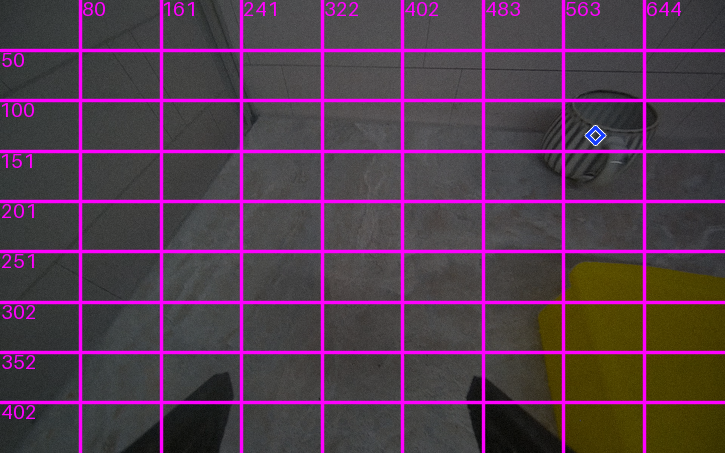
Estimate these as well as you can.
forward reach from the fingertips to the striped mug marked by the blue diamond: 23.2 cm.
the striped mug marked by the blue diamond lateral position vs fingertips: 27.1 cm to the right.
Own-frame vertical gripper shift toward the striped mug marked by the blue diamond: Up.
